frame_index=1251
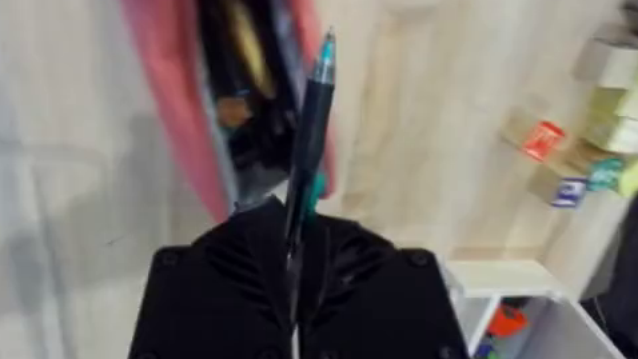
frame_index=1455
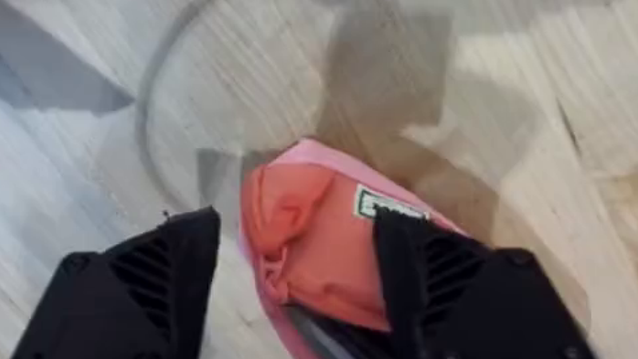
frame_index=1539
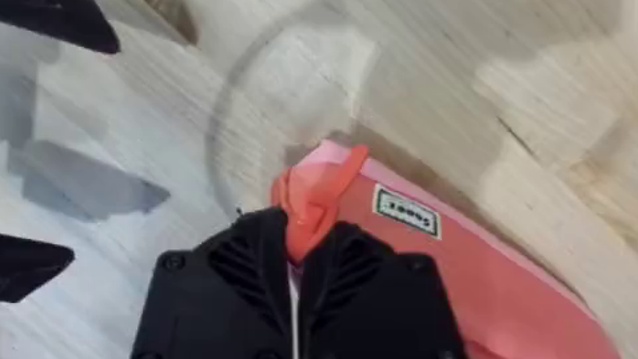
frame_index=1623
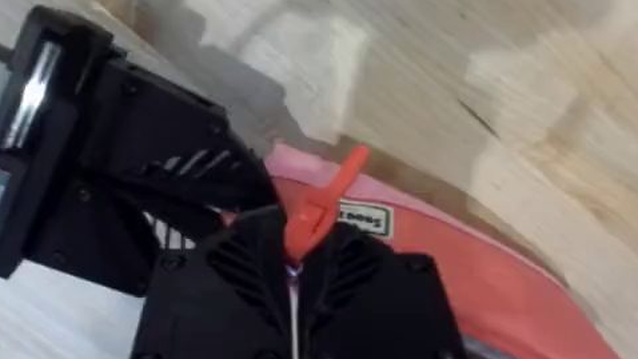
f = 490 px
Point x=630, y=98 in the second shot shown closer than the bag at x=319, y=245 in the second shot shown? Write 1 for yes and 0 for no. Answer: 0
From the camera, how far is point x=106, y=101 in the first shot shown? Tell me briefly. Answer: Somewhere near 31.0 cm.
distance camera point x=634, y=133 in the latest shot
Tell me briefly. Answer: Estimated at 28.6 cm.
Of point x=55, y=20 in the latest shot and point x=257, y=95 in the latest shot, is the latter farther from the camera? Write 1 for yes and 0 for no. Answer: 1
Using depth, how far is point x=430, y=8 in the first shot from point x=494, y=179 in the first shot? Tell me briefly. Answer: It comes to 17.1 cm.
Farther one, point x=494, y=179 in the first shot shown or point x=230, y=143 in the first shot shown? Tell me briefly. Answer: Point x=494, y=179 in the first shot shown is further.
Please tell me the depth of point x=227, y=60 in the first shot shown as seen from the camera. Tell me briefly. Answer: It's about 28.4 cm away.
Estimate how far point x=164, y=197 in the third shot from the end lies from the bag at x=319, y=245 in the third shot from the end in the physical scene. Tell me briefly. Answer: ~12.0 cm
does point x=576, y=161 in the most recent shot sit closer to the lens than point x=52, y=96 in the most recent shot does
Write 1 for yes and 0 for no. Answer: 0
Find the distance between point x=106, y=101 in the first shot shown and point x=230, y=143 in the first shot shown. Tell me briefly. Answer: My estimate is 8.4 cm.
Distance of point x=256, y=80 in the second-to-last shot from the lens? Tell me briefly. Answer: About 29.2 cm from the camera.
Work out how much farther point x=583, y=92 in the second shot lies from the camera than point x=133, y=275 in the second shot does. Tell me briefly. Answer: Roughly 12.7 cm farther from the camera.
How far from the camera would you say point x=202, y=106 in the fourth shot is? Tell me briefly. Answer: Roughly 19.3 cm.
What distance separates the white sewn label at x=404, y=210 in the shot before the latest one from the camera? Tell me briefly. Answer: 23.5 cm.
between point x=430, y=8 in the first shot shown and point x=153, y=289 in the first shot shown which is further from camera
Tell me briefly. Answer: Point x=430, y=8 in the first shot shown.
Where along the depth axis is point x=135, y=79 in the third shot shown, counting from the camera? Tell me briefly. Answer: Looks like 29.8 cm.
